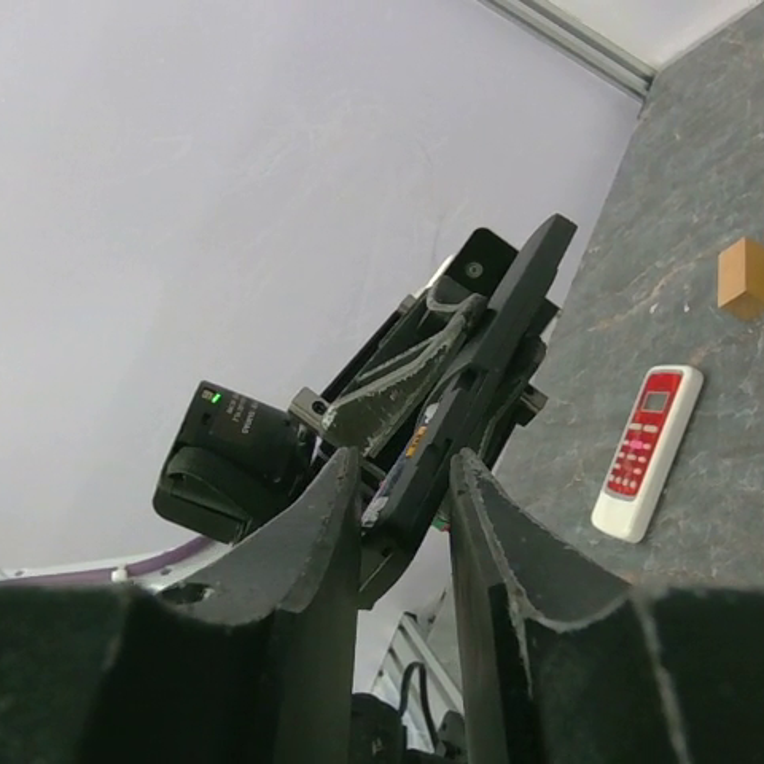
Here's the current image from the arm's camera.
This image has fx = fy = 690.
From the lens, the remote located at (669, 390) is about 50 cm away.
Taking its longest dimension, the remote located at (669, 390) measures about 13 cm.
